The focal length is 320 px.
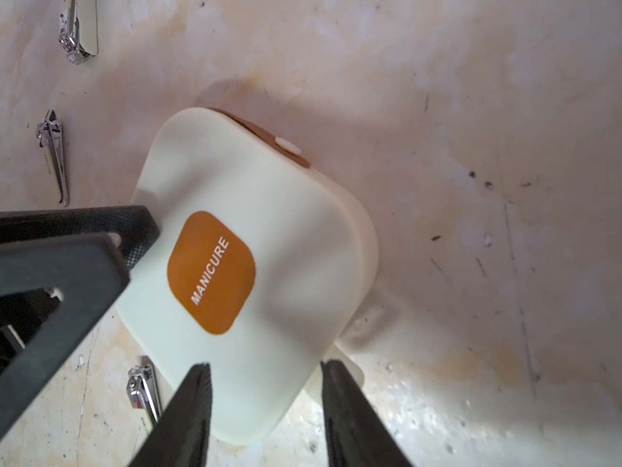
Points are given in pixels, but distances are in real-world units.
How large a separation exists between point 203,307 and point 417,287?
3.31 inches

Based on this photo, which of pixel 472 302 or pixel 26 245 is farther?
pixel 472 302

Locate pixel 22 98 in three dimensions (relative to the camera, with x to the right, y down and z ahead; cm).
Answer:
(-24.2, -10.5, 22.3)

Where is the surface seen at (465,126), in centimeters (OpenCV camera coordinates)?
(5.2, -3.5, 11.6)

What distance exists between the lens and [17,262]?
0.238ft

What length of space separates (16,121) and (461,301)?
338 millimetres

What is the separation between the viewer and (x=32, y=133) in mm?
219

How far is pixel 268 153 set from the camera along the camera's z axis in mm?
116

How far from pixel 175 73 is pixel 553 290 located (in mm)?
184

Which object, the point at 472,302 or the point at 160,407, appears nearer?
the point at 472,302

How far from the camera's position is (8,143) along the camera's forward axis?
0.767 ft

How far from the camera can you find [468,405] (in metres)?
0.123

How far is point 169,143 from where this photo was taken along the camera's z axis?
13.1cm

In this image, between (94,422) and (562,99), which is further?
(94,422)

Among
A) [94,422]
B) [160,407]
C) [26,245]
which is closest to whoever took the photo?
[26,245]

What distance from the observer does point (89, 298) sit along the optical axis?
0.271ft

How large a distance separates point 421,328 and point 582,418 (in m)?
0.046

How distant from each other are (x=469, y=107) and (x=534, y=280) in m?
0.056

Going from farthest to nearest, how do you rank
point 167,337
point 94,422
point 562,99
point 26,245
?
1. point 94,422
2. point 167,337
3. point 562,99
4. point 26,245

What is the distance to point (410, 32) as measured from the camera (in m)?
0.120

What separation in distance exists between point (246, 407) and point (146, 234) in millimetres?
80

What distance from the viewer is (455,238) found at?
0.394ft

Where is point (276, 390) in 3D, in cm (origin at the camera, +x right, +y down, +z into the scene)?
(-1.4, 5.4, 12.0)
